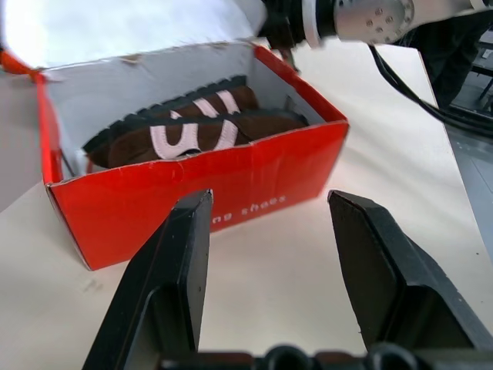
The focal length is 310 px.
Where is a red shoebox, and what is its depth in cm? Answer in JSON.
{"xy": [112, 210], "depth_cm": 17.9}
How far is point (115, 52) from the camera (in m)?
0.246
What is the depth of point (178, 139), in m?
0.229
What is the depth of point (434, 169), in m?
0.315
